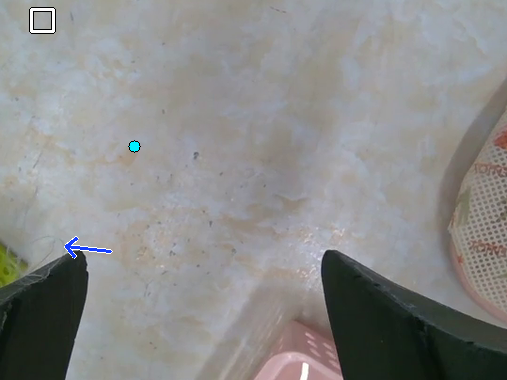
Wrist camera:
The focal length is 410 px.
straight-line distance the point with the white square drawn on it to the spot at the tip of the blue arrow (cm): 19.4
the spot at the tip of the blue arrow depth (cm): 33.8
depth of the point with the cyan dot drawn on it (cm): 33.1
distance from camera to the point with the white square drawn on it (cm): 33.0
